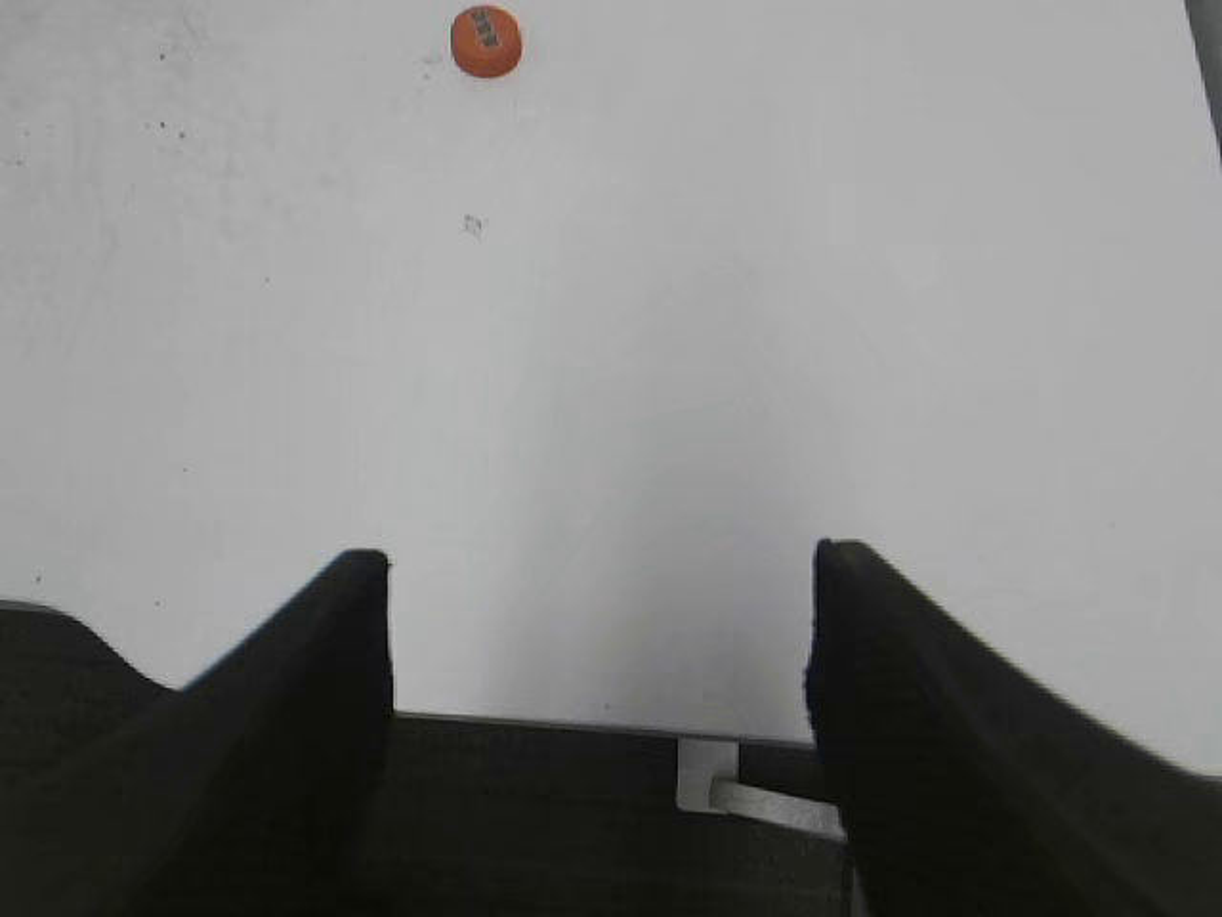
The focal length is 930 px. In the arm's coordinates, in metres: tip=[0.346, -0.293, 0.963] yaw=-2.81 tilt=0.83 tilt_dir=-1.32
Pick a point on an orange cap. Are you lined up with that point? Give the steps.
Orange cap: pixel (485, 39)
Going straight down, the gripper lands at: (546, 739)
Offset right in the picture ≈ -0.028 m
Offset up in the picture ≈ 0.272 m
Picture right, in the arm's axes = (cos(yaw), sin(yaw)) = (cos(-2.81), sin(-2.81)) = (-0.946, -0.326)
Picture up, in the arm's axes = (-sin(yaw), cos(yaw)) = (0.326, -0.946)
Move = offset right × picture right + offset up × picture up = -0.028 × (-0.946, -0.326) + 0.272 × (0.326, -0.946) = (0.115, -0.248) m
New position = tip + move = (0.346, -0.293) + (0.115, -0.248) = (0.461, -0.541) m
Length of the move = √(0.115² + (-0.248)²) = 0.273 m
Lined up (within 0.02 m)? 0.273 ≥ 0.02, so no
